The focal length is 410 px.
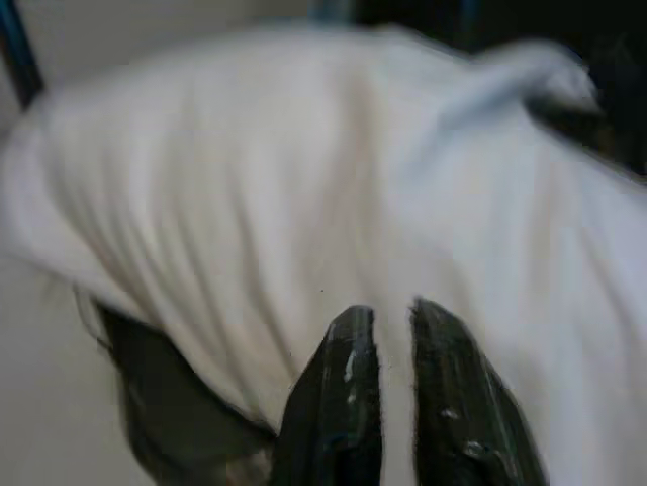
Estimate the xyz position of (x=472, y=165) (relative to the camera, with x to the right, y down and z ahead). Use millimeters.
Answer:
(73, -40, 208)

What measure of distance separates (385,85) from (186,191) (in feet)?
0.41

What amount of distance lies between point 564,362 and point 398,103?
0.15 metres

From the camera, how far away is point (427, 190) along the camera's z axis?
186 millimetres

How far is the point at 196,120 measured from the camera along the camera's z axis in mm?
234

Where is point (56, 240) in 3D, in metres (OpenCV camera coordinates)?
(-0.191, -0.003, 0.291)

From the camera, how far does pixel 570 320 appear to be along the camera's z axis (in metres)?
0.17

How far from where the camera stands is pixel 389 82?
23.8cm

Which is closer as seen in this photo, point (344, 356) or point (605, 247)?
point (344, 356)

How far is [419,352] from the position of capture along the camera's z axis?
0.285ft

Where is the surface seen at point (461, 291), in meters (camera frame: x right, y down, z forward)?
(0.053, 0.018, 0.163)

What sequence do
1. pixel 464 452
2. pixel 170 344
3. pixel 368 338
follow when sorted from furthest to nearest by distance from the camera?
1. pixel 170 344
2. pixel 368 338
3. pixel 464 452

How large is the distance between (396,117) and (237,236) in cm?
10.2

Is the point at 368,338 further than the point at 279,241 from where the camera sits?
No

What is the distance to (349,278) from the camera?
17.9cm

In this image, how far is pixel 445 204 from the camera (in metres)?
0.18

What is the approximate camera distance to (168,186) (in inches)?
9.09

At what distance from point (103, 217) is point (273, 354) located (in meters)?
0.14

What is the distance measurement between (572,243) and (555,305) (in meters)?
0.04

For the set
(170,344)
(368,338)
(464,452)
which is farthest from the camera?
(170,344)

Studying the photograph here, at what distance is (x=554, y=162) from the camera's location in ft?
0.74

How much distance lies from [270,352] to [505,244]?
12.2 cm

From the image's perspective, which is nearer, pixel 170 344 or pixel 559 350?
pixel 559 350
